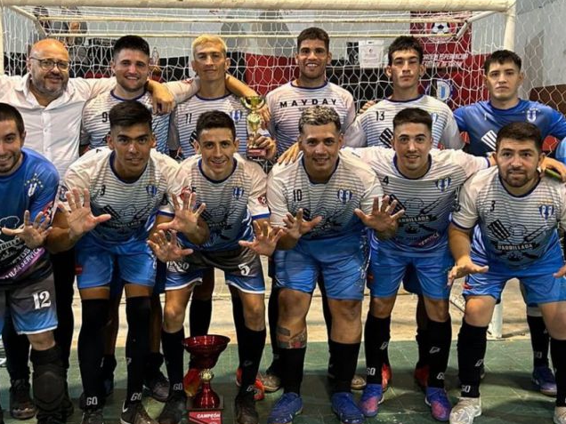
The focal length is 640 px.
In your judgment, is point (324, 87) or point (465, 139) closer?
point (324, 87)

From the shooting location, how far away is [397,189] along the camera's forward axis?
3.01 metres

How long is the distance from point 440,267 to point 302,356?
0.80 m

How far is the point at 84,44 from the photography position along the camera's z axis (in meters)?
6.30

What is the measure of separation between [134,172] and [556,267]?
1968 mm

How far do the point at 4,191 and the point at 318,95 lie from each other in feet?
5.43

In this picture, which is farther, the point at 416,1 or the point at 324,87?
the point at 416,1

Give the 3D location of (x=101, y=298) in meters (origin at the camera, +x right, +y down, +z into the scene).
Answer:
(-0.81, 0.39, 2.83)

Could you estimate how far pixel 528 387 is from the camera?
3478 mm

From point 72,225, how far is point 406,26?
584 cm

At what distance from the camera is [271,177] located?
2923mm

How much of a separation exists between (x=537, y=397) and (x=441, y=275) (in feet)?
2.91

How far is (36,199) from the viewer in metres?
2.56

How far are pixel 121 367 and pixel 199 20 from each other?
3107 mm

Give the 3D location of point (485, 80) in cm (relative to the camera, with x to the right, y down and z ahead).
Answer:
(111, -72, 354)

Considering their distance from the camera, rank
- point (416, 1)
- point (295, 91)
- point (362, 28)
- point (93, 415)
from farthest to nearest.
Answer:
point (362, 28), point (416, 1), point (295, 91), point (93, 415)

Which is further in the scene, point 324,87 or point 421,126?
point 324,87

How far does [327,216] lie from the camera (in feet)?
9.60

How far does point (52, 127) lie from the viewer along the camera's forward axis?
9.96ft

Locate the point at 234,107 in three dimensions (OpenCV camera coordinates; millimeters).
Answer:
(-251, -541, 3286)

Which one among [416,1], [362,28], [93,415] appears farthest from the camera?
[362,28]

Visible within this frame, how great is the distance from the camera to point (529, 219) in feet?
9.34

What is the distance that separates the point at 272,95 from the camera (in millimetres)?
3471
